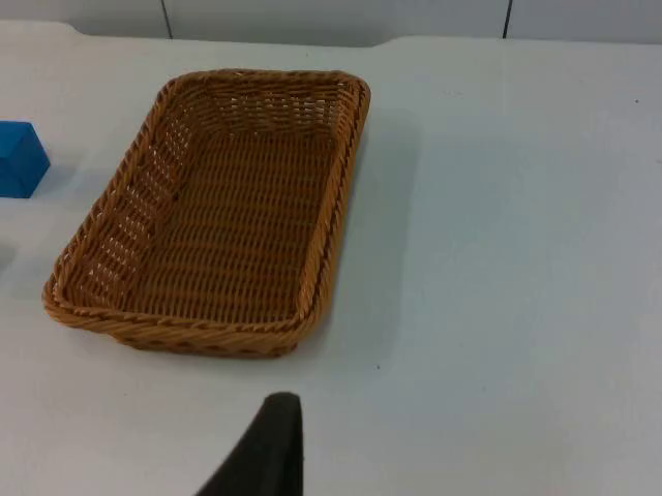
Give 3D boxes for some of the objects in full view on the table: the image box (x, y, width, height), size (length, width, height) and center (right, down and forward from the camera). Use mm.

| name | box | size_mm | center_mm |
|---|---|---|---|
| brown wicker basket | [43, 69, 327, 288] | [290, 189, 65] | [-78, -31, 512] |

